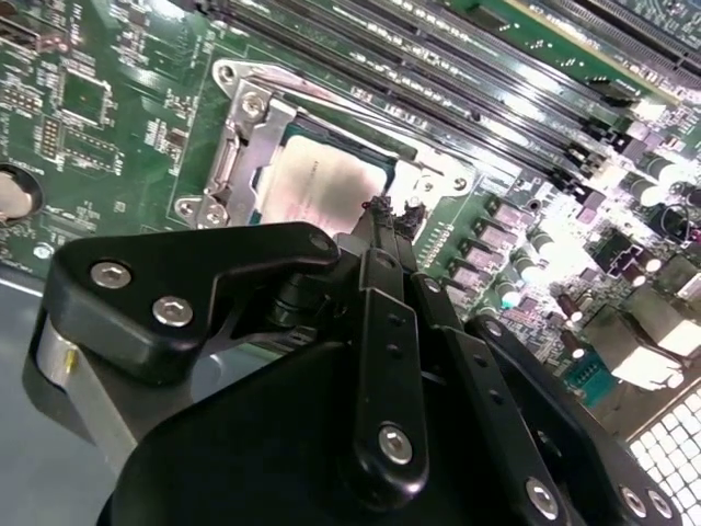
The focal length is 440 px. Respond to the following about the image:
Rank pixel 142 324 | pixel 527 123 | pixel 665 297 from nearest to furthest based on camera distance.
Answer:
pixel 142 324, pixel 527 123, pixel 665 297

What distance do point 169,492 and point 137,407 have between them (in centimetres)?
2.0

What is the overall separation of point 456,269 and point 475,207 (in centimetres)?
2.7

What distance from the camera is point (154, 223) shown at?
0.591 ft

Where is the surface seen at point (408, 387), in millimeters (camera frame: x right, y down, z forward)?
(10, 22, 75)

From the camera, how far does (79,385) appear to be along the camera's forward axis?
0.071 metres

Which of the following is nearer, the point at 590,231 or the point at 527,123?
the point at 527,123

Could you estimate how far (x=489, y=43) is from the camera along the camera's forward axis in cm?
14.1

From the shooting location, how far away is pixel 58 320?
7.0cm

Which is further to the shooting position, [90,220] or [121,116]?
[90,220]

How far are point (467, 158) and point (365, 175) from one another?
39 mm

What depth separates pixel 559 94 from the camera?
148 millimetres

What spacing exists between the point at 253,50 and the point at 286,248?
0.270 ft

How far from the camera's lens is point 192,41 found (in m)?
0.145

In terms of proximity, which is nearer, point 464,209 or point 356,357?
point 356,357

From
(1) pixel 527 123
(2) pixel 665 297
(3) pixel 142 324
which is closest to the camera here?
(3) pixel 142 324

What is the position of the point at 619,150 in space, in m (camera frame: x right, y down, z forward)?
(0.090, -0.037, 0.143)

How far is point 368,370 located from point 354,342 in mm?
12

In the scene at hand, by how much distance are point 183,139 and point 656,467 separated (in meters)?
0.227

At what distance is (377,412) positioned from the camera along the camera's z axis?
0.217 feet

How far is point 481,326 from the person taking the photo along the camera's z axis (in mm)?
117

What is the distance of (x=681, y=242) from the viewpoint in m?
0.160

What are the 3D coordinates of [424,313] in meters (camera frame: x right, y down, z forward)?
(0.019, 0.013, 0.110)
